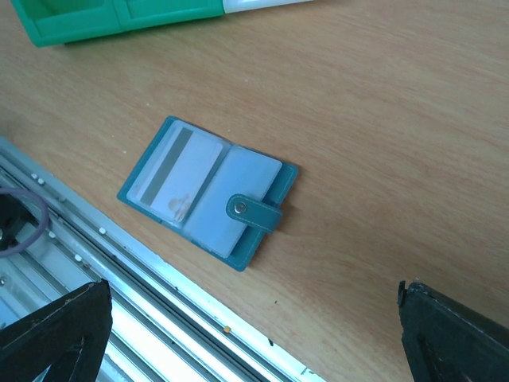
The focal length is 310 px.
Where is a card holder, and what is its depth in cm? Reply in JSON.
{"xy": [216, 191], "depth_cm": 28.8}
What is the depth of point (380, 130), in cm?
29.1
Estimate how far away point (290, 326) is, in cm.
25.7
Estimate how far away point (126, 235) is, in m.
0.314
